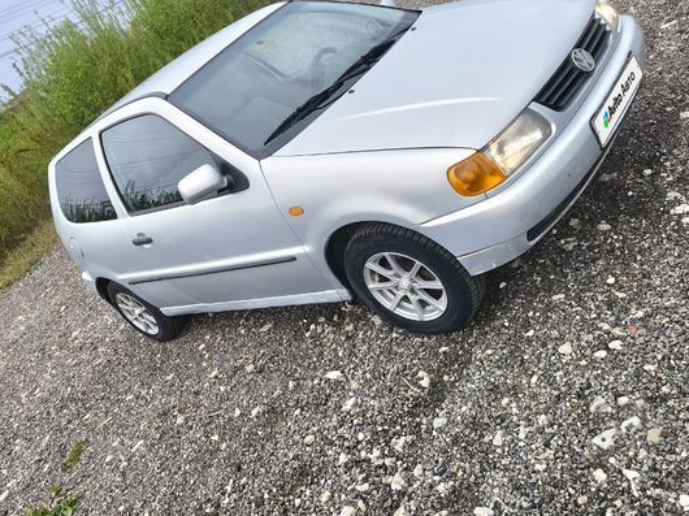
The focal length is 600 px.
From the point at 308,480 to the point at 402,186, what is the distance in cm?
158

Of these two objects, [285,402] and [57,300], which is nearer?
[285,402]

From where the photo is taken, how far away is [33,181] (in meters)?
10.9

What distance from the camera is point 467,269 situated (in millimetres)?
2881

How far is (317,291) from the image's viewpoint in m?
3.53

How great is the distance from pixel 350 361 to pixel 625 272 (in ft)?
5.25

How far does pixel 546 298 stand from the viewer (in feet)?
10.5

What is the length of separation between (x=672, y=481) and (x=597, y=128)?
162cm

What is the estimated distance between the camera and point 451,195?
2.70 metres

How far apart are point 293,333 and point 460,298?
4.82 ft

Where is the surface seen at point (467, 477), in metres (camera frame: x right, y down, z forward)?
(0.54, 0.96, 2.62)

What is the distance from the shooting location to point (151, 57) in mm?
12029

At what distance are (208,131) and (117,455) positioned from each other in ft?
7.74

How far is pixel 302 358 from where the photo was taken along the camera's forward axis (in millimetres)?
3873

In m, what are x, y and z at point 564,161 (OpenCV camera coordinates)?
(1.01, -0.44, 2.77)

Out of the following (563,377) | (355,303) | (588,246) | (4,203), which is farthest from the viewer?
(4,203)

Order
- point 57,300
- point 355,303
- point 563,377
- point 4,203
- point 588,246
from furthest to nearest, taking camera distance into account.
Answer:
1. point 4,203
2. point 57,300
3. point 355,303
4. point 588,246
5. point 563,377

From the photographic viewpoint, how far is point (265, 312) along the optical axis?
4.55 m

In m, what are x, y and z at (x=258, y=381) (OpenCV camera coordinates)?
(-0.57, 0.82, 3.95)

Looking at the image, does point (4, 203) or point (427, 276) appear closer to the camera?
point (427, 276)

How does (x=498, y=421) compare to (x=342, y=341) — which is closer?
(x=498, y=421)

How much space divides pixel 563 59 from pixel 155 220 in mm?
2508

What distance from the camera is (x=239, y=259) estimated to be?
3574mm
